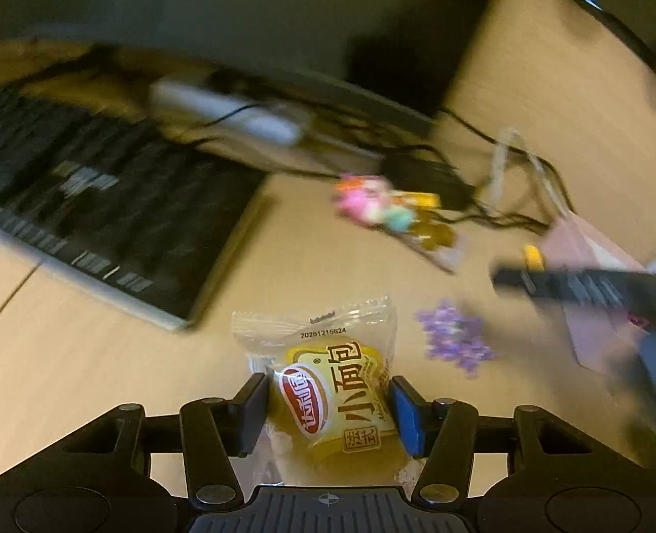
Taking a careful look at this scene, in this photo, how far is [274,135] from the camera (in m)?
0.376

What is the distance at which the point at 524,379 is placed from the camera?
0.255 m

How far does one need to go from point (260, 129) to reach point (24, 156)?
0.786 ft

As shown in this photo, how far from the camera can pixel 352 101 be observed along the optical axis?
27.7 centimetres

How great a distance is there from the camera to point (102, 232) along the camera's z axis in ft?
0.590

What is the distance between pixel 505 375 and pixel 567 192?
31.0cm

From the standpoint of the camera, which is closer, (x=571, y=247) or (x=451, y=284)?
(x=451, y=284)

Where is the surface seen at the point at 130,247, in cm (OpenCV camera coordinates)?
(-10.4, -1.1, 18.0)

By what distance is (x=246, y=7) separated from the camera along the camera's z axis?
24.0 centimetres

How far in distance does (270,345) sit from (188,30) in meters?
0.268

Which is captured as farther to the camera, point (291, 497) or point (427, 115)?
point (427, 115)

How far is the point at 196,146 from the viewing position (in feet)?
0.804

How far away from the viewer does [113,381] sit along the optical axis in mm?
157

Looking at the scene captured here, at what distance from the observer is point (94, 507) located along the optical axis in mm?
47

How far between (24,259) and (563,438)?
0.271 metres

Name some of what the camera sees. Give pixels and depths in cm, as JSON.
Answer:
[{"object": "desk", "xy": [73, 364], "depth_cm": 15.4}, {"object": "wrapped bread packet", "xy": [334, 389], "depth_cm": 12.4}]

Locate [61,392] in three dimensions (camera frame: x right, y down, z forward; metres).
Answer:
(-0.128, 0.058, 0.141)

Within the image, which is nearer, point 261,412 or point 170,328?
point 261,412
